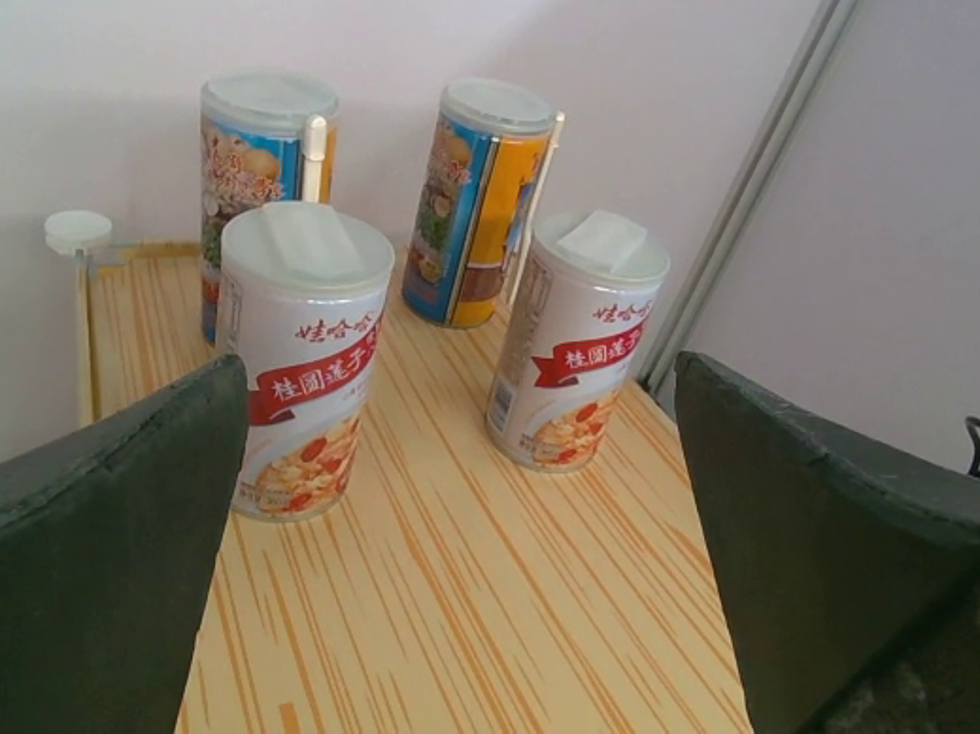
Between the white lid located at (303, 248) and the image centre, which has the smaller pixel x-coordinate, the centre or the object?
the object
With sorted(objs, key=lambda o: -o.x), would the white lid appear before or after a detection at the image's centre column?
after
